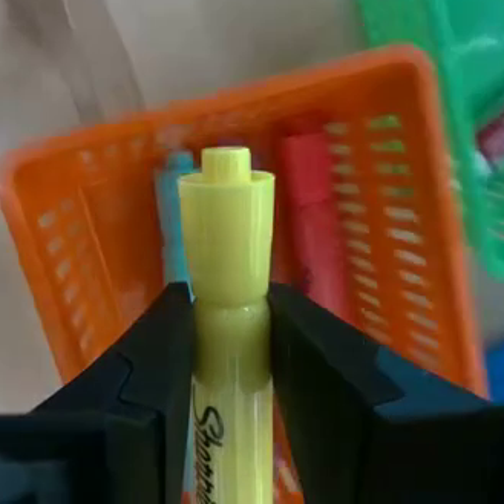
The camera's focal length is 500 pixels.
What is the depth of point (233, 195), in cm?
8.8
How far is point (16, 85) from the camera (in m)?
0.17
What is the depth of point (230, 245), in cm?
8.9
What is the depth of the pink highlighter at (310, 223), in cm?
17.4
